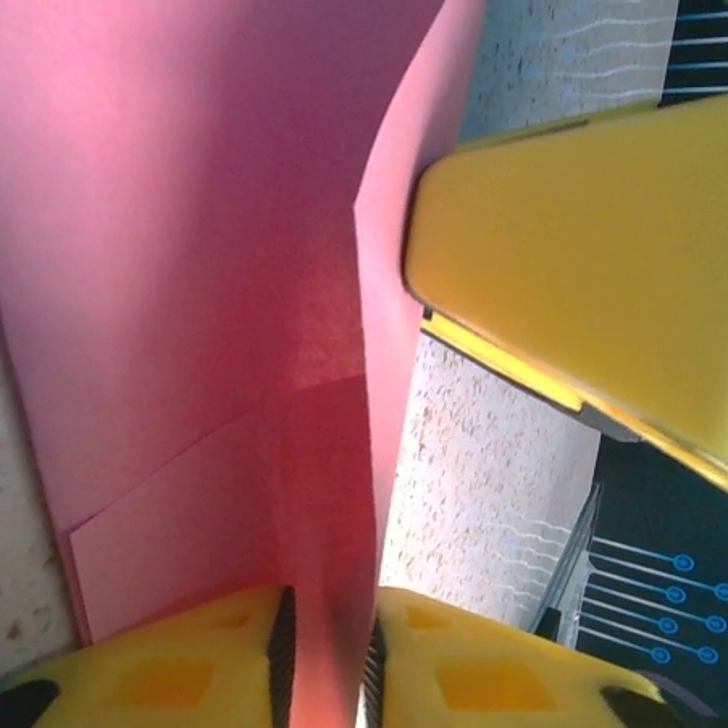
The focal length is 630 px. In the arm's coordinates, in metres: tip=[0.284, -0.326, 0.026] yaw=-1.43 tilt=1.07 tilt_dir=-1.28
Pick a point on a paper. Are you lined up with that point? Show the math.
Paper: pixel (210, 315)
Going straight down, the gripper lands at: (328, 617)
Gap right in the picture: about -0.007 m
Gap up in the picture: about 0.045 m
Picture right, in the arm's axes = (cos(yaw), sin(yaw)) = (cos(-1.43), sin(-1.43)) = (0.140, -0.990)
Picture up, in the arm's axes = (-sin(yaw), cos(yaw)) = (0.990, 0.140)
Move = gap right * picture right + gap up * picture up = -0.007 * (0.140, -0.990) + 0.045 * (0.990, 0.140) = (0.044, 0.013) m
Target = tip + move = (0.284, -0.326) + (0.044, 0.013) = (0.328, -0.313) m
Length of the move = sqrt(0.044^2 + 0.013^2) = 0.046 m
Lined up (within 0.02 m)? 0.046 >= 0.02, so no
